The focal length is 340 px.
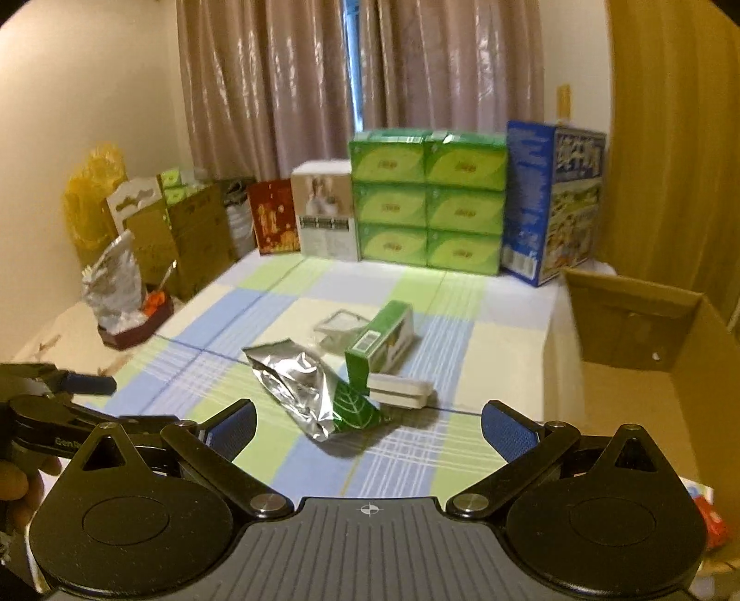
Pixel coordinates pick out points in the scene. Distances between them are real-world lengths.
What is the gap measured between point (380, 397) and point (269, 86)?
163.3cm

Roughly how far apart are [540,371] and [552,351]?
0.060m

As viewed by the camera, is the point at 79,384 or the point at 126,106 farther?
the point at 126,106

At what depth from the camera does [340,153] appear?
57.76 inches

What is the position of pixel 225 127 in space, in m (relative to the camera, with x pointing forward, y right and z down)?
(1.536, -0.752, -1.022)

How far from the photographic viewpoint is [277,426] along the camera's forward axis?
357 mm

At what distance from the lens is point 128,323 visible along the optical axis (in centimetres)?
94.2

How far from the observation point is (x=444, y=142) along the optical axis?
477mm

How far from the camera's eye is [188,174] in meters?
1.258

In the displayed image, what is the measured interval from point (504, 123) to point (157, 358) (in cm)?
140.3

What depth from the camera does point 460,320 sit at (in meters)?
0.490

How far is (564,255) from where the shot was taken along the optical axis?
0.557 m

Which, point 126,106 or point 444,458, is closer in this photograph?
point 444,458

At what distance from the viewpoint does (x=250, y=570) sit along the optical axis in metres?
0.039

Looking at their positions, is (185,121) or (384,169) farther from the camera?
(185,121)

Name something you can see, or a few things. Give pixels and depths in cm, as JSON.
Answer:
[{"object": "foil pouch", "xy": [308, 386], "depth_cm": 36.1}]

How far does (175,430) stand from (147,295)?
1252 millimetres

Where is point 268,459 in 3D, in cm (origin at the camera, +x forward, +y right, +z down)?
(32.0, -9.9, 14.1)
